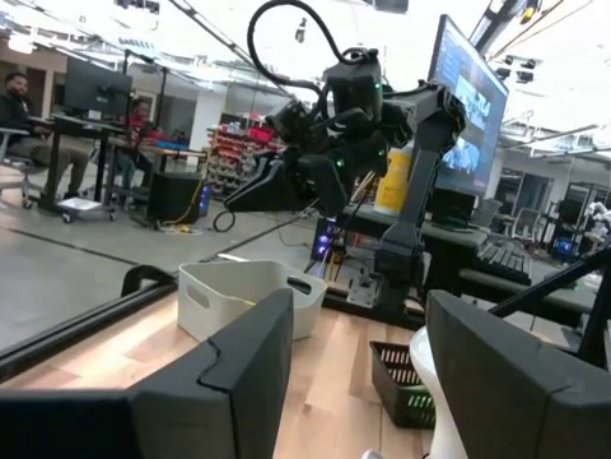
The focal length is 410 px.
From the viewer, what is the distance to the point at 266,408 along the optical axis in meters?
0.078

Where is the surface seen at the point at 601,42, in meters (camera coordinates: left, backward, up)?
(-2.545, -3.410, 1.605)

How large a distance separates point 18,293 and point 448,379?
92.11 inches

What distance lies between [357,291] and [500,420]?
1.924 ft

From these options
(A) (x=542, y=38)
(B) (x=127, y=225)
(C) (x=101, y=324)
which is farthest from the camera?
(A) (x=542, y=38)

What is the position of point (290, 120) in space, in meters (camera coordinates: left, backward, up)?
(0.015, -0.434, 0.114)

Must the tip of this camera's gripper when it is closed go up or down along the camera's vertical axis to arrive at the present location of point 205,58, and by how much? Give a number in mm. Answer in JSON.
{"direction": "up", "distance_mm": 1792}

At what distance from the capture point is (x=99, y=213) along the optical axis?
3.195 metres

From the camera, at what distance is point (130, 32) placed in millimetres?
4292

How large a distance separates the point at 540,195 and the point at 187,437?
4681mm

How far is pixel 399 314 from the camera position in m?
0.582

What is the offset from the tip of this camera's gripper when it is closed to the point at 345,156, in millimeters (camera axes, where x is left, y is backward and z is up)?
(-28, -329, 98)

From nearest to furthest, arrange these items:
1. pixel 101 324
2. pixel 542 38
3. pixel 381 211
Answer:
1. pixel 101 324
2. pixel 381 211
3. pixel 542 38

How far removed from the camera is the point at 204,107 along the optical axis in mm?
4396

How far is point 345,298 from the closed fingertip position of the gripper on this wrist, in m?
0.527

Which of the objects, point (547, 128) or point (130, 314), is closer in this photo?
point (130, 314)

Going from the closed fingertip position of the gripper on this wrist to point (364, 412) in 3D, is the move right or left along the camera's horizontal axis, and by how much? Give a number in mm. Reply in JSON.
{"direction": "right", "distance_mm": 41}

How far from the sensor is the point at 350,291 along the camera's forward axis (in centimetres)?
64.3

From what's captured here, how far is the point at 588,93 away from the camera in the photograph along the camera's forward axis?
366.4cm

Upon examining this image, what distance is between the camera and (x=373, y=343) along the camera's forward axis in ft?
1.505

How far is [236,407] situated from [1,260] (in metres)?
2.706

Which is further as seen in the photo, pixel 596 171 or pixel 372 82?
pixel 596 171

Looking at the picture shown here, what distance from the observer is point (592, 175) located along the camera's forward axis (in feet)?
12.567

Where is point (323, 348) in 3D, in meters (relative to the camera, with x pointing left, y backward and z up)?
(-0.022, -0.478, -0.138)

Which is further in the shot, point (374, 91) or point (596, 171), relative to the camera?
point (596, 171)

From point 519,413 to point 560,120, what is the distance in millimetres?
4581
